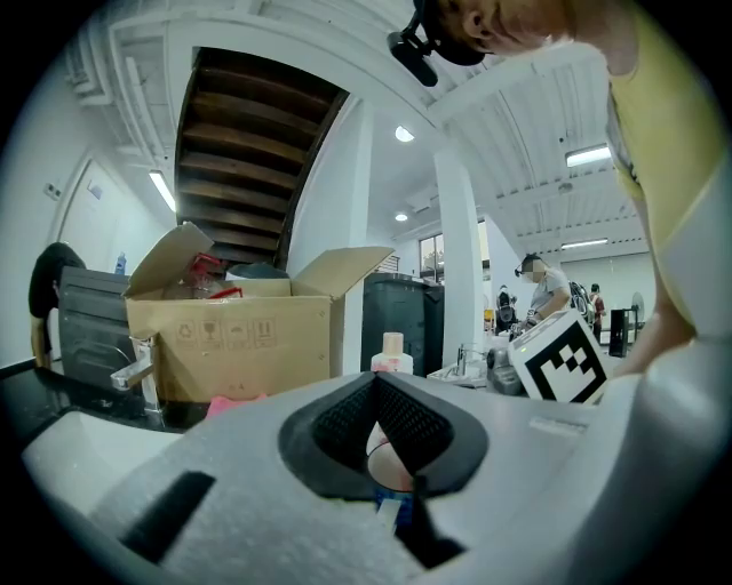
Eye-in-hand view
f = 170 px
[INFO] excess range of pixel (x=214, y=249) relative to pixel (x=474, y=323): 56.2 cm.
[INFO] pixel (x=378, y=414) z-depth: 9.5 cm.
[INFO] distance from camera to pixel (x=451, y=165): 123.3 cm.
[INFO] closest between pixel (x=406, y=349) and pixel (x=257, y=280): Pixel (x=257, y=280).
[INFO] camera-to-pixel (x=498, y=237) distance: 494.5 cm.
